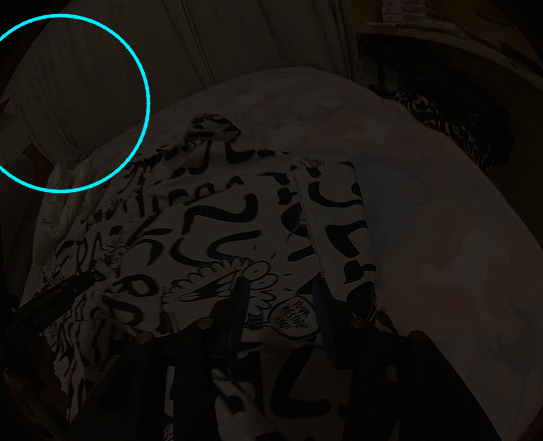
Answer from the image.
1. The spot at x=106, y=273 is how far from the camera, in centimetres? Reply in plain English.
Maybe 28 cm.
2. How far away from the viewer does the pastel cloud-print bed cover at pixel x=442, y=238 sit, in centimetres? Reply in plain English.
About 22 cm from the camera.
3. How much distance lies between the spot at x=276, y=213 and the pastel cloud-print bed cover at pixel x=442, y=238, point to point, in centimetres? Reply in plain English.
Just about 24 cm.
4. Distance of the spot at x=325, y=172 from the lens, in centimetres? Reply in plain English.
31 cm from the camera.
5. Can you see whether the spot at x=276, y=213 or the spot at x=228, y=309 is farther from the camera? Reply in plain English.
The spot at x=276, y=213.
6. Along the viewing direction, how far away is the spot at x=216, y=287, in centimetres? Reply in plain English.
It's roughly 23 cm from the lens.
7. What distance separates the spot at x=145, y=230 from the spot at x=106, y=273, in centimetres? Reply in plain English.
Just about 11 cm.
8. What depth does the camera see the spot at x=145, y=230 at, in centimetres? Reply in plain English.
About 31 cm.
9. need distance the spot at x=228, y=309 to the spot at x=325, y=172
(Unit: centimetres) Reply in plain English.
approx 27 cm
